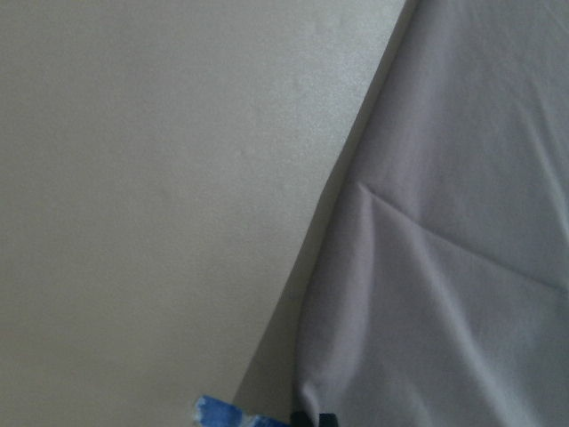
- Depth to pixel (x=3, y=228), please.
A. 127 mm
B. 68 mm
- A. 127 mm
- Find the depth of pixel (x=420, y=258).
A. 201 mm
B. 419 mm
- A. 201 mm
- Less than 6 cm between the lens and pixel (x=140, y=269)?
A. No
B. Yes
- A. No
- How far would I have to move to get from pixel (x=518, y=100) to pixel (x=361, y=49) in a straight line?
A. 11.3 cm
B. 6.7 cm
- A. 11.3 cm
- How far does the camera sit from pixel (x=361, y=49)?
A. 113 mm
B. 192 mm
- B. 192 mm
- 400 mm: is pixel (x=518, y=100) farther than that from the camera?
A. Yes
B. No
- B. No
